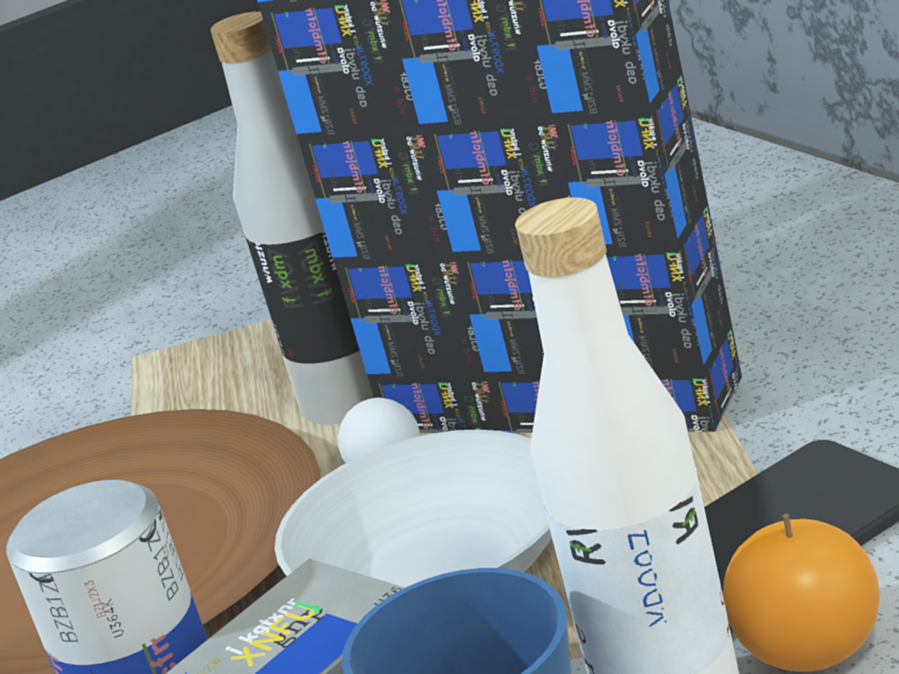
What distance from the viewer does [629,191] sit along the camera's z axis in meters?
0.942

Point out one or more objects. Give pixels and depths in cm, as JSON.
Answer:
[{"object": "bottle", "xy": [616, 469], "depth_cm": 71.5}]

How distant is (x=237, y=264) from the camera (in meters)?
1.344

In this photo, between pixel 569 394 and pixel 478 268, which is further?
pixel 478 268

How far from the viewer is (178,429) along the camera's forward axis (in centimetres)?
110.7

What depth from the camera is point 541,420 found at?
0.729 m

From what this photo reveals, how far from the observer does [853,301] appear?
3.556 feet

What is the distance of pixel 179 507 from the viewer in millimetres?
1050

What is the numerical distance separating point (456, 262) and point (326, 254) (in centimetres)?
9.0

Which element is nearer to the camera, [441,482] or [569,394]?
[569,394]

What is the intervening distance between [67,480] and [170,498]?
7.5 centimetres

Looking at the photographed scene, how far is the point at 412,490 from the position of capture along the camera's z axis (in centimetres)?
98.1

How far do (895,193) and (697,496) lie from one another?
0.508 m

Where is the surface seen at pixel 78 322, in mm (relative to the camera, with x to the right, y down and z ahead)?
(-252, -10, 1320)

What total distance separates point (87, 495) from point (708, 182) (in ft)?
1.887

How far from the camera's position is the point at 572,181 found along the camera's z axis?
3.119ft

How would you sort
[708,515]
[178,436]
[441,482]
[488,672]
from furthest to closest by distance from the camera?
[178,436] > [441,482] > [708,515] > [488,672]

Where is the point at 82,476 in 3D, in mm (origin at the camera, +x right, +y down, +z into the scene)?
(-208, 79, 1099)
